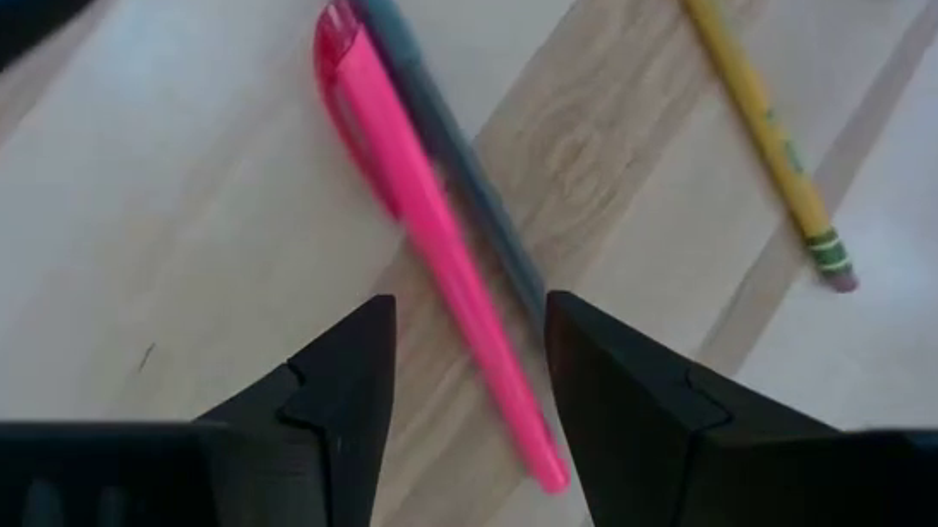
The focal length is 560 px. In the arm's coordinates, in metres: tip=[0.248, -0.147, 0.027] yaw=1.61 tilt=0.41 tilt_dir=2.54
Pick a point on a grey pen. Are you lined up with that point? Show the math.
Grey pen: pixel (431, 124)
Going straight down, the gripper lands at: (428, 294)
Offset right in the picture ≈ 0.000 m
Offset up in the picture ≈ 0.043 m
Picture right, in the arm's axes = (cos(yaw), sin(yaw)) = (cos(1.61), sin(1.61)) = (-0.039, 0.999)
Picture up, in the arm's axes = (-sin(yaw), cos(yaw)) = (-0.999, -0.039)
Move = offset right × picture right + offset up × picture up = 0.000 × (-0.039, 0.999) + 0.043 × (-0.999, -0.039) = (-0.043, -0.002) m
Target = tip + move = (0.248, -0.147) + (-0.043, -0.002) = (0.205, -0.149) m
Length of the move = √((-0.043)² + (-0.002)²) = 0.043 m
Lined up (within 0.02 m)? 0.043 ≥ 0.02, so no
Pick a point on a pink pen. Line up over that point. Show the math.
Pink pen: pixel (431, 236)
Going straight down, the gripper lands at: (428, 294)
Offset right in the picture ≈ -0.001 m
Offset up in the picture ≈ 0.015 m
Picture right, in the arm's axes = (cos(yaw), sin(yaw)) = (cos(1.61), sin(1.61)) = (-0.039, 0.999)
Picture up, in the arm's axes = (-sin(yaw), cos(yaw)) = (-0.999, -0.039)
Move = offset right × picture right + offset up × picture up = -0.001 × (-0.039, 0.999) + 0.015 × (-0.999, -0.039) = (-0.015, -0.002) m
Target = tip + move = (0.248, -0.147) + (-0.015, -0.002) = (0.233, -0.149) m
Length of the move = √((-0.015)² + (-0.002)²) = 0.015 m
Already lined up (within 0.02 m)? 0.015 < 0.02, so yes
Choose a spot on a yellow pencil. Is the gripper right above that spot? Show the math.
Yellow pencil: pixel (738, 83)
Going straight down, the gripper lands at: (428, 294)
Offset right in the picture ≈ 0.089 m
Offset up in the picture ≈ 0.057 m
Picture right, in the arm's axes = (cos(yaw), sin(yaw)) = (cos(1.61), sin(1.61)) = (-0.039, 0.999)
Picture up, in the arm's axes = (-sin(yaw), cos(yaw)) = (-0.999, -0.039)
Move = offset right × picture right + offset up × picture up = 0.089 × (-0.039, 0.999) + 0.057 × (-0.999, -0.039) = (-0.060, 0.087) m
Target = tip + move = (0.248, -0.147) + (-0.060, 0.087) = (0.188, -0.060) m
Length of the move = √((-0.060)² + 0.087²) = 0.106 m
Lined up (within 0.02 m)? 0.106 ≥ 0.02, so no
